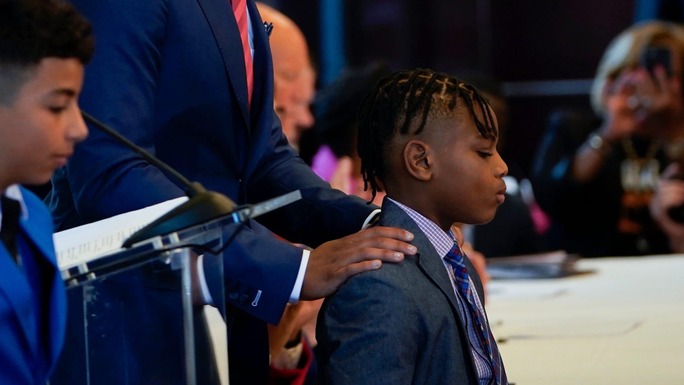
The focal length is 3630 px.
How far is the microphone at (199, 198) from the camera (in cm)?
493.8
